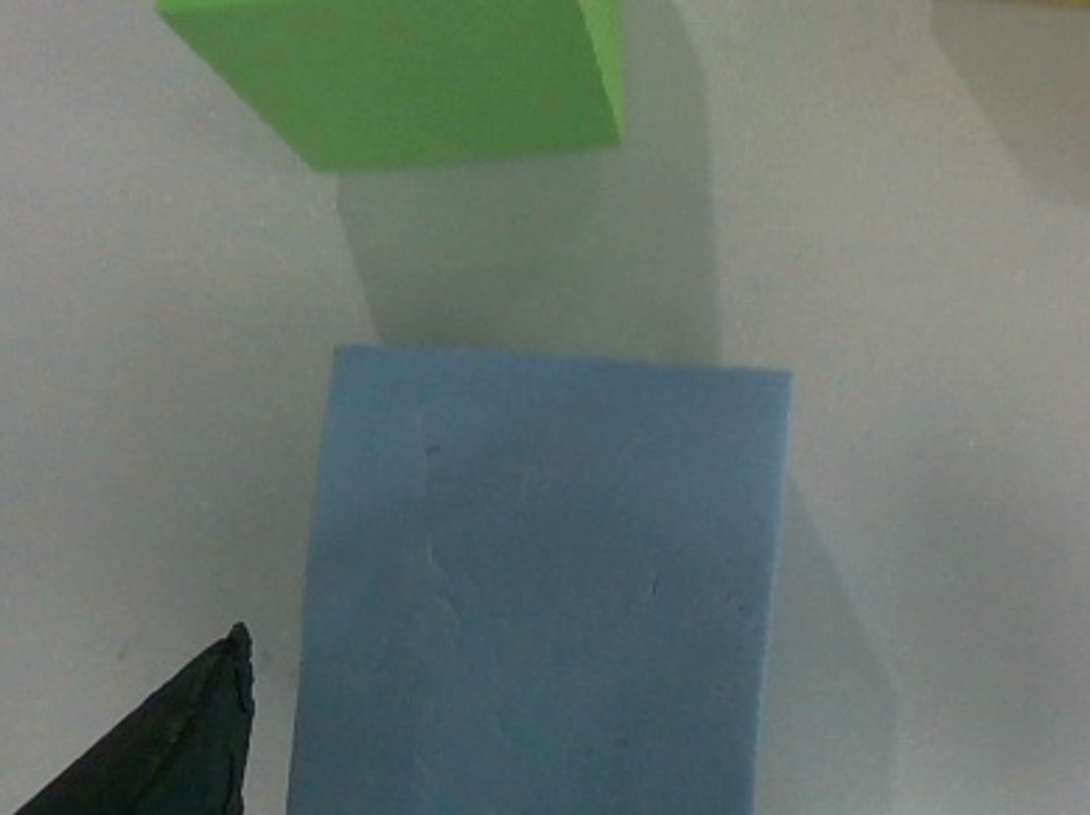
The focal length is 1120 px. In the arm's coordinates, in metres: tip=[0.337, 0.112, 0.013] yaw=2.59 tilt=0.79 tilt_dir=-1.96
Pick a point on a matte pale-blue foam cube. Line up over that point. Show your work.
Matte pale-blue foam cube: pixel (536, 600)
Going straight down, the gripper lands at: (688, 662)
Error right in the picture: about -0.018 m
Error up in the picture: about 0.008 m
Picture right, in the arm's axes = (cos(yaw), sin(yaw)) = (cos(2.59), sin(2.59)) = (-0.852, 0.524)
Picture up, in the arm's axes = (-sin(yaw), cos(yaw)) = (-0.524, -0.852)
Move = error right * picture right + error up * picture up = -0.018 * (-0.852, 0.524) + 0.008 * (-0.524, -0.852) = (0.011, -0.016) m
New position = tip + move = (0.337, 0.112) + (0.011, -0.016) = (0.348, 0.096) m
Distance to move = sqrt(0.011^2 + (-0.016)^2) = 0.019 m
Lined up already (within 0.02 m)? 0.019 < 0.02, so yes
